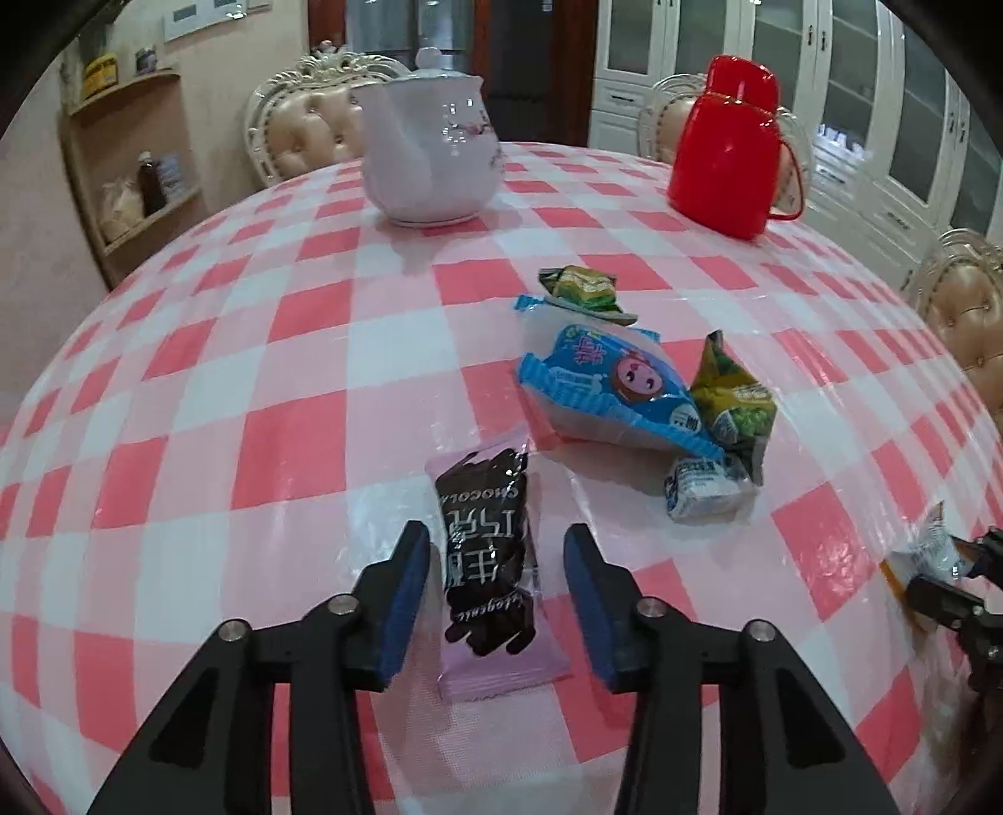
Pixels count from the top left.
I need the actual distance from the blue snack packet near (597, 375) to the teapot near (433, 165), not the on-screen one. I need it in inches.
8.9in

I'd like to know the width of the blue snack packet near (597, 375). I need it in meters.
0.037m

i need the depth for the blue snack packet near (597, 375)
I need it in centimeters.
12.5cm

